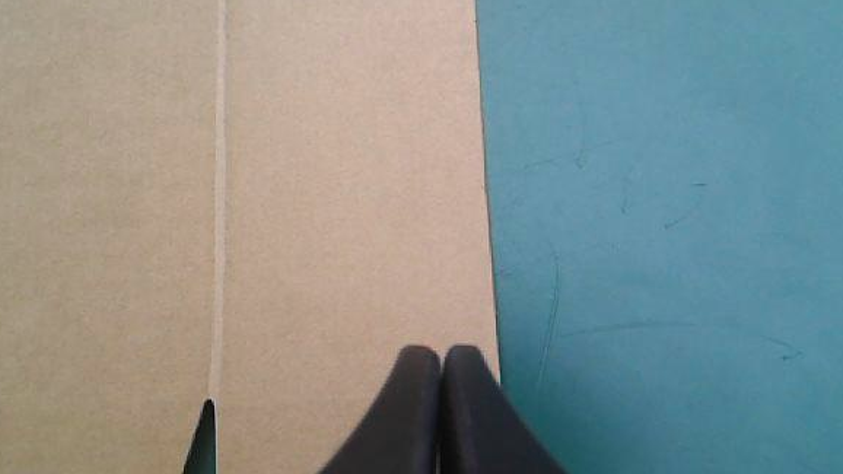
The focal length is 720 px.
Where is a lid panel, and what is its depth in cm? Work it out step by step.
Position in the image: (258, 113)
Opposite edges: (226, 220), (486, 220)
Span in pixels = 486 - 226 = 260 px
Physical span ≈ 9.6 cm
Distance = focal length * physical span / span in pixels = 720 * 9.6 / 260 = 26.6 cm
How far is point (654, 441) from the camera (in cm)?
24.0
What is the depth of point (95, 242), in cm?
27.1
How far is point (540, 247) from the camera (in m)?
0.26
